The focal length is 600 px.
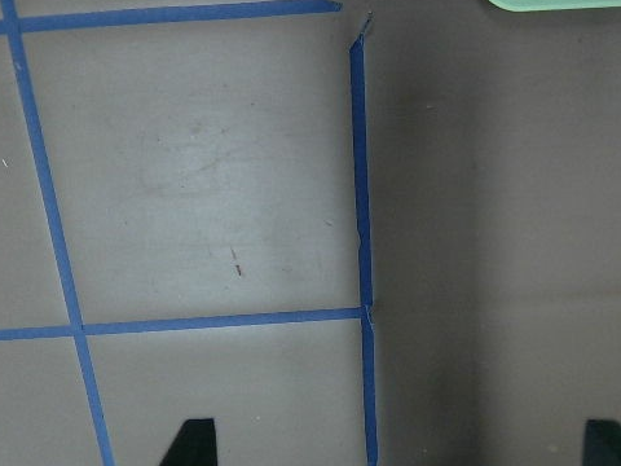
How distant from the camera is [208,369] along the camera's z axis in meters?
0.52

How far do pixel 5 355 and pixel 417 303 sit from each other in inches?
13.68

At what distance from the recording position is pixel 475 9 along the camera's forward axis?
425mm

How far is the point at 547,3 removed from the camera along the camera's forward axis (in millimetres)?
420

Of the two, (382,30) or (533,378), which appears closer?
(382,30)

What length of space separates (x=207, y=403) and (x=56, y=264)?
17.1cm

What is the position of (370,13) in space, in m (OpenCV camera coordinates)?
(0.043, -0.156, 0.426)

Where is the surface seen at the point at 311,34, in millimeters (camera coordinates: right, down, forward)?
(1, -143, 431)

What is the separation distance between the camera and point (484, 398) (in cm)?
51.9

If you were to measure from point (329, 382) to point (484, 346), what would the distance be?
137mm

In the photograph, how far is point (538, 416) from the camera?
524mm

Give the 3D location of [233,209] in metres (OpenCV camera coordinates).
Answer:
(-0.060, -0.019, 0.471)

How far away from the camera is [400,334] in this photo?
0.50 metres

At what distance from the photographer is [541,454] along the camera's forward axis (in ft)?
1.76

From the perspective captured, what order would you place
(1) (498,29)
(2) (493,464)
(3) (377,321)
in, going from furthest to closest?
(2) (493,464)
(3) (377,321)
(1) (498,29)

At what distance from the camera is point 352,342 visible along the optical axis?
505mm

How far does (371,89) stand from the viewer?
44.2cm

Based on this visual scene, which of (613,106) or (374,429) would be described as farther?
(374,429)

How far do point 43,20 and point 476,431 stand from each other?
1.578ft

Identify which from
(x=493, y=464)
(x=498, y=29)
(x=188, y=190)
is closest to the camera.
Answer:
(x=498, y=29)

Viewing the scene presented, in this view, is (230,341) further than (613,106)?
Yes

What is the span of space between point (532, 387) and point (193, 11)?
0.41 meters

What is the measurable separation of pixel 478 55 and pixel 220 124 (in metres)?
0.20
